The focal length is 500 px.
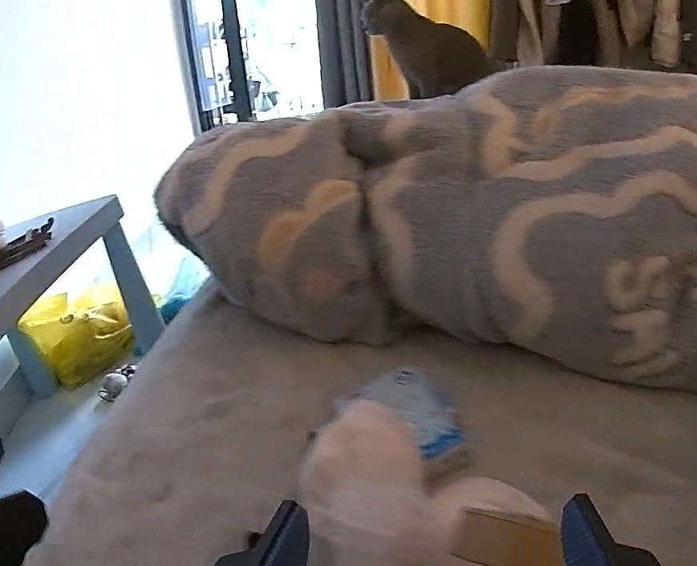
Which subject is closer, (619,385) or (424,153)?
(619,385)

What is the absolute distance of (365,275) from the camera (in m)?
0.323

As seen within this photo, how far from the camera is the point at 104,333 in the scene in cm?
117.7

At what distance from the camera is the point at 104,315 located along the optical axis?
1.203 m

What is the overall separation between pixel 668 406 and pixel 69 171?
1673 millimetres

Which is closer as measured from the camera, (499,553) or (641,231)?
(499,553)

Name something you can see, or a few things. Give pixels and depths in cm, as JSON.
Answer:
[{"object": "blue-and-white packet", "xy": [415, 409], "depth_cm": 27.1}, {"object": "fluffy white wad", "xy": [363, 517], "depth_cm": 14.9}]

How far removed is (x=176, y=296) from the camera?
138.7cm

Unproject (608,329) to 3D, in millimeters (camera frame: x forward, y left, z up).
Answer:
(264, -154, -24)

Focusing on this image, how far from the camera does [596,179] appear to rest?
286mm

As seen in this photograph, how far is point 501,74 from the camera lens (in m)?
0.381

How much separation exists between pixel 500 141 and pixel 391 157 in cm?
7.7

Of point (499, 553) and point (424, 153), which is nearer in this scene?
point (499, 553)

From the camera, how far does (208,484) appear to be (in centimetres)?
24.5

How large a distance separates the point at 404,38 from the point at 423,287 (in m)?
0.897

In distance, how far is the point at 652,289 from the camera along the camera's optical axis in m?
0.259

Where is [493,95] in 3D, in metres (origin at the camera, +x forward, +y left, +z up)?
(0.351, -0.105, 0.149)

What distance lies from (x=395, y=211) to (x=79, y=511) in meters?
0.270
